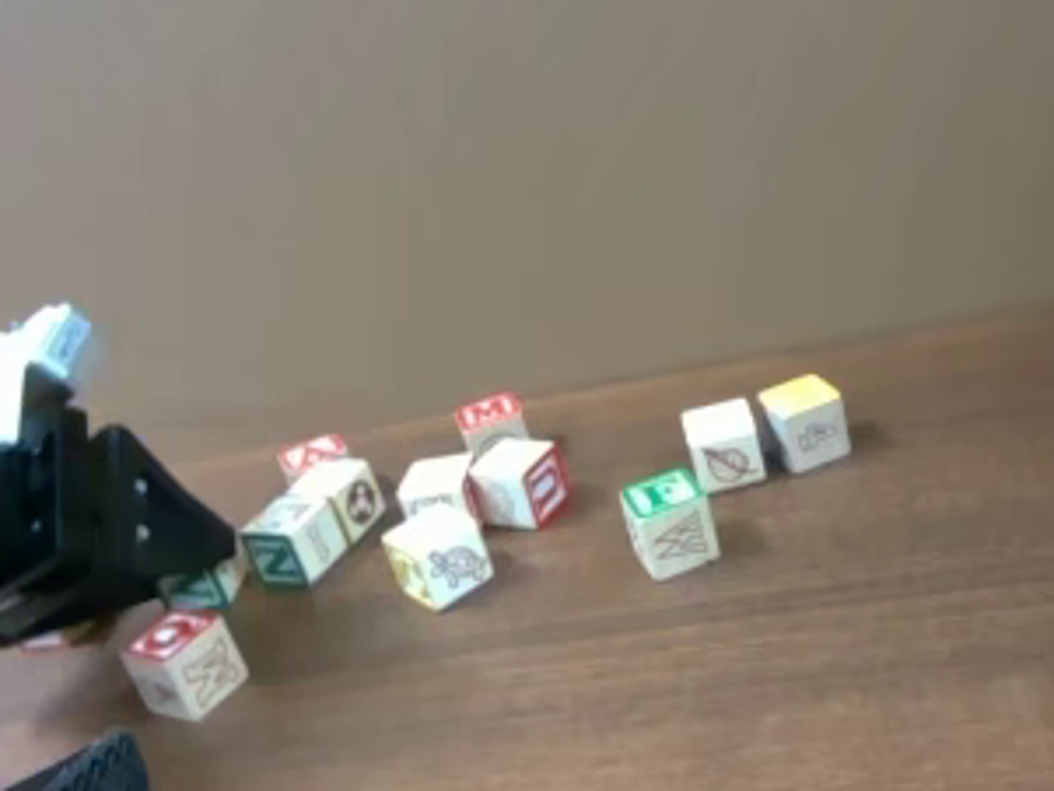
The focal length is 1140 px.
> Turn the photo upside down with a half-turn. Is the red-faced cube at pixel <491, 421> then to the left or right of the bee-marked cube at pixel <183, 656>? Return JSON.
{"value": "left"}
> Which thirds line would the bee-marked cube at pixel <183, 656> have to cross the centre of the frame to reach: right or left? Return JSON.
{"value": "right"}
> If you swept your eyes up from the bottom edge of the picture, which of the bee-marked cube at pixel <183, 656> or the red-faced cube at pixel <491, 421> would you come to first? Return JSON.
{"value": "the bee-marked cube"}
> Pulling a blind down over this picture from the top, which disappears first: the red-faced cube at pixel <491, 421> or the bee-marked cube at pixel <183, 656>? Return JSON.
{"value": "the red-faced cube"}
